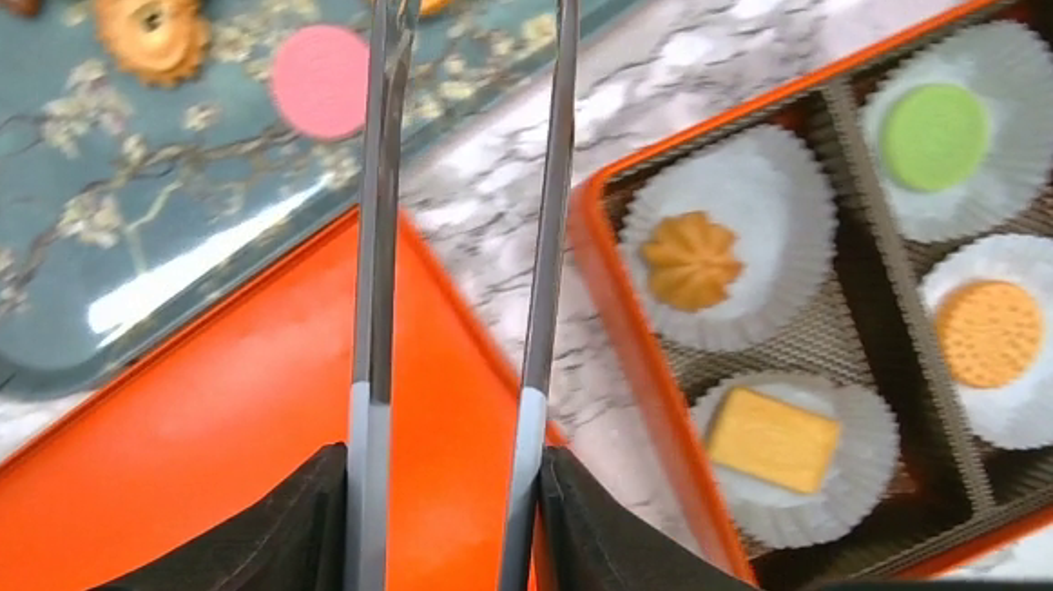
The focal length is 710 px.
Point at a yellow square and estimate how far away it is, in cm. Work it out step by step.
Position in the image: (772, 437)
Endpoints: (757, 479), (785, 402)
Size in the image = √((785 − 757)² + (479 − 402)²) = 82 px
True size ≈ 3.6 cm
Distance = focal length × true size / size in the image = 710 × 3.6 / 82 = 31.2 cm
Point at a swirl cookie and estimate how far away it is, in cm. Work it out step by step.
Position in the image: (691, 258)
Endpoints: (680, 214), (703, 309)
Size in the image = √((703 − 680)² + (309 − 214)²) = 98 px
True size ≈ 4.2 cm
Distance = focal length × true size / size in the image = 710 × 4.2 / 98 = 30.4 cm
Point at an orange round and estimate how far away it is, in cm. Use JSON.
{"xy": [990, 332], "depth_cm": 31.1}
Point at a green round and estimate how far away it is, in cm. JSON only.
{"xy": [936, 131], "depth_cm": 30.1}
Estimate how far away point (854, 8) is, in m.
0.307
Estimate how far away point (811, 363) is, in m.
0.317
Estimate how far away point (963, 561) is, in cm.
28.0
